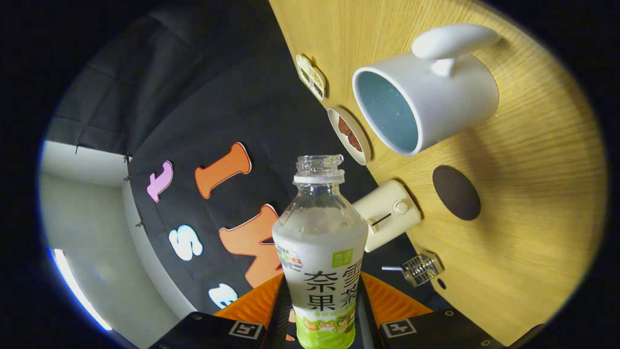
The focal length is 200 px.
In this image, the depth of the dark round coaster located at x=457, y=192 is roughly 0.205 metres.
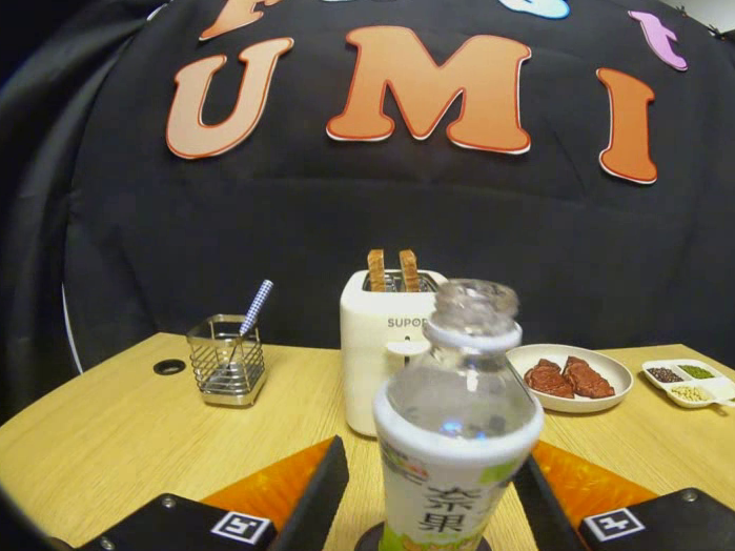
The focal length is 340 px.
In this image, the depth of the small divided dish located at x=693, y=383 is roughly 0.283 metres.
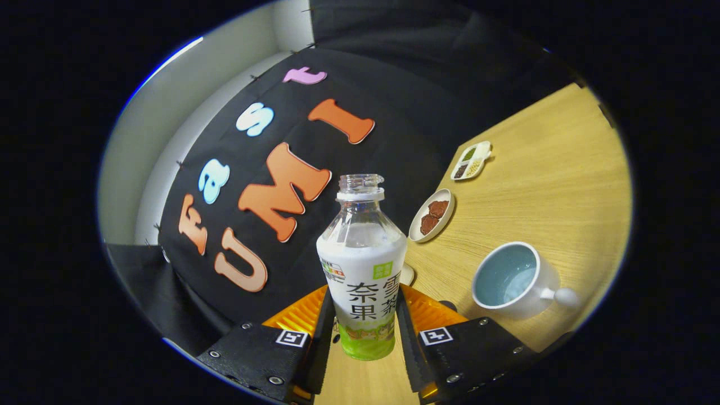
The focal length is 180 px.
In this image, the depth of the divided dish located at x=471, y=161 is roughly 0.496 metres.
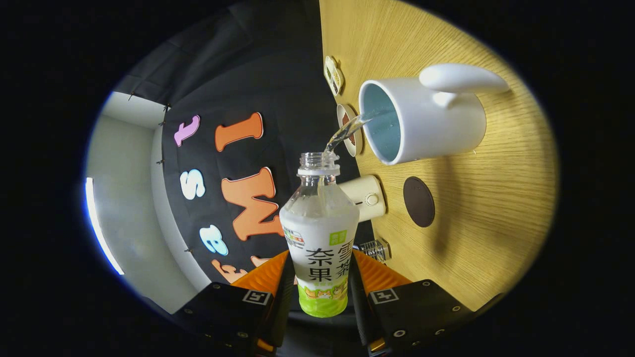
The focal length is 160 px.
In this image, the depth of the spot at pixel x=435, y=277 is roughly 0.166 metres.
